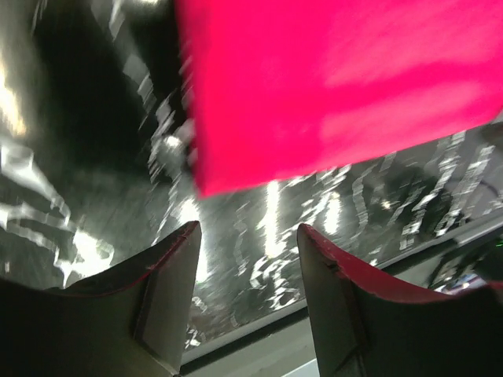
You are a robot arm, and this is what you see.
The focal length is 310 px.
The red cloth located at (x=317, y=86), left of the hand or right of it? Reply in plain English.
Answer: Relative to the end effector, the red cloth located at (x=317, y=86) falls on the right.
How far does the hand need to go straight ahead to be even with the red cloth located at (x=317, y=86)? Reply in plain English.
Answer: Measured along the approach axis, the fingertips are short of the red cloth located at (x=317, y=86) by 42 mm.
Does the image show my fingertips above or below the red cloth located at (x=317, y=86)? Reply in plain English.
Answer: In the image, the fingertips are below the red cloth located at (x=317, y=86).
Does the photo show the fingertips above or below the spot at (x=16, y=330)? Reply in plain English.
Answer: The fingertips appear above the spot at (x=16, y=330) in the photo.
